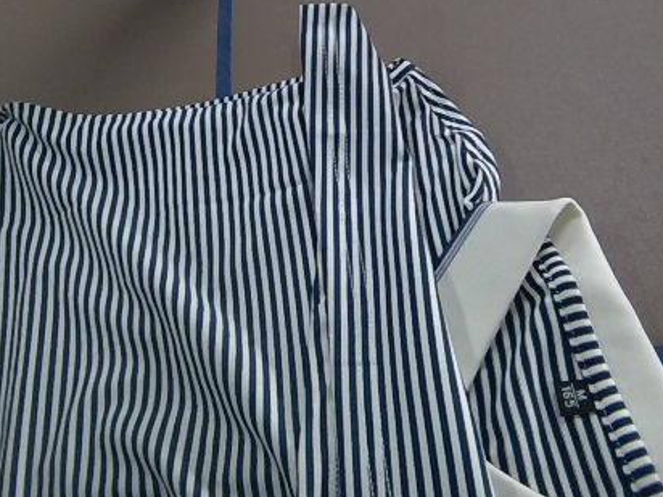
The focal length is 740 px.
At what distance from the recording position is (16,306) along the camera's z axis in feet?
1.318

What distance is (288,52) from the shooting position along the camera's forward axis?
46.5 cm

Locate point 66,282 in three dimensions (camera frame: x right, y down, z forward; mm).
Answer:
(-140, 17, 399)

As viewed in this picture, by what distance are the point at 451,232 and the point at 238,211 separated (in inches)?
4.58

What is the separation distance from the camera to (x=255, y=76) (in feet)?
1.514

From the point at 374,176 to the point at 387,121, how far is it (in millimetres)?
32

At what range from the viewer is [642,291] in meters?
0.322

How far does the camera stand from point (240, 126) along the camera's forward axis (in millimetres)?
428

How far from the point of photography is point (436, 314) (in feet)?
1.061

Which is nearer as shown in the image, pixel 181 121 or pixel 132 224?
pixel 132 224

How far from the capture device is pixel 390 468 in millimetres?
296

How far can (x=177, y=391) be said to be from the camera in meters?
0.353

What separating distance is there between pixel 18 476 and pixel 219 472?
0.096 meters

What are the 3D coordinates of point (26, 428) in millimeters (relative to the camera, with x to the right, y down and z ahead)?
(-142, 83, 357)

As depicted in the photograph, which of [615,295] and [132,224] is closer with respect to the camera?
[615,295]

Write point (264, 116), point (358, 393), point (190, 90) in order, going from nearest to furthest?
point (358, 393), point (264, 116), point (190, 90)

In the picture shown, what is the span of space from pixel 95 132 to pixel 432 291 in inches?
9.32

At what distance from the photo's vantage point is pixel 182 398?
35.1cm

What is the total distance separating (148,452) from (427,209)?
168 mm

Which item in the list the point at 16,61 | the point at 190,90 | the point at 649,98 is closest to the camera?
the point at 649,98

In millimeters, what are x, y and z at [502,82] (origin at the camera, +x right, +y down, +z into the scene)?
(96, -92, 407)

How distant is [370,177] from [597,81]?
0.440 ft

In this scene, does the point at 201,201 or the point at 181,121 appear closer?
the point at 201,201
